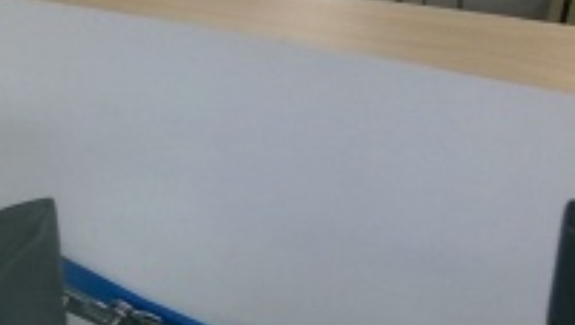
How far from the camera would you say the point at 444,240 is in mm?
197

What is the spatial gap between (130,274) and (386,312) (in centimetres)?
8.0

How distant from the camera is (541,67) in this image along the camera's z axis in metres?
0.31

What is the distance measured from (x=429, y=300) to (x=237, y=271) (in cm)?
5.8

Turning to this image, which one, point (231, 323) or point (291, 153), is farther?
point (291, 153)

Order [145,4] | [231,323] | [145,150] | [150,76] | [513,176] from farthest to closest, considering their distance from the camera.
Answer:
[145,4]
[150,76]
[145,150]
[513,176]
[231,323]

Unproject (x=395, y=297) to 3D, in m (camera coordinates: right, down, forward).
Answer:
(0.031, 0.039, 0.181)

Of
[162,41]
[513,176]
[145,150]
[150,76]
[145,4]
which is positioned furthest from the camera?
[145,4]

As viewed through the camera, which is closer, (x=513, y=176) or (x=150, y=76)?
(x=513, y=176)

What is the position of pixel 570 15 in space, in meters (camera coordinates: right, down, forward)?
(0.581, -0.301, 1.336)

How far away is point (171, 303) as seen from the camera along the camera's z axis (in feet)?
0.60

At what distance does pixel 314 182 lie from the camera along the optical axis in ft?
0.73

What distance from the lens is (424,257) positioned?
192mm

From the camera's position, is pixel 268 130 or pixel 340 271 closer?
pixel 340 271

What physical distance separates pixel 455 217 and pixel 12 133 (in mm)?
183

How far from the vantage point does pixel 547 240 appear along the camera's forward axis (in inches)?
7.67

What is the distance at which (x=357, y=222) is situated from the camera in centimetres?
20.6

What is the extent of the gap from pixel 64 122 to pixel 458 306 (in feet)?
0.58

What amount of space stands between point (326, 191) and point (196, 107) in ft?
0.26

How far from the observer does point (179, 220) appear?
21.2 centimetres

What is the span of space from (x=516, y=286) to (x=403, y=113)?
0.301ft

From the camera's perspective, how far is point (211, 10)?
39.1 centimetres

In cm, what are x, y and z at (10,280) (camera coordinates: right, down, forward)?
(-3.5, 1.5, 7.7)
